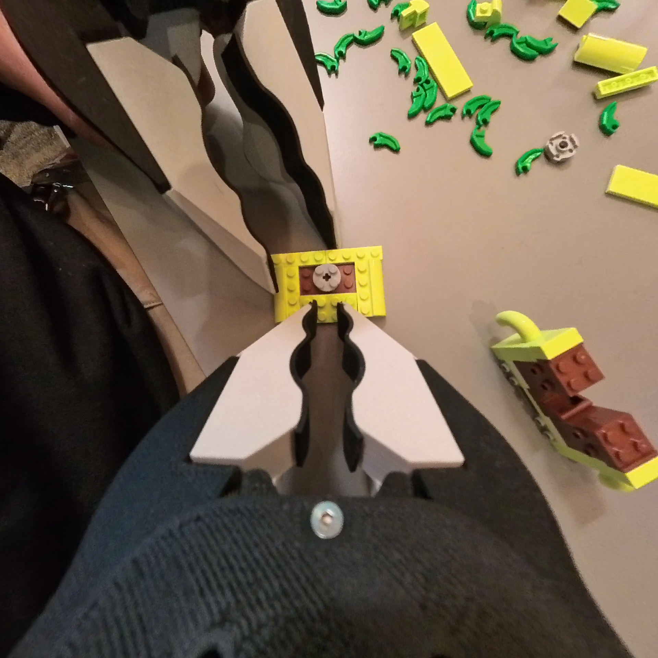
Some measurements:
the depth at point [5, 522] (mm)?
105 mm.

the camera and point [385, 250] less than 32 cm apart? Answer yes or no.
Yes

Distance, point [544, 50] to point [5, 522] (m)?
~0.353 m

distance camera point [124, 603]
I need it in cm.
Close to 4.1 cm.

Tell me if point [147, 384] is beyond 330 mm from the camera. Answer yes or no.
No

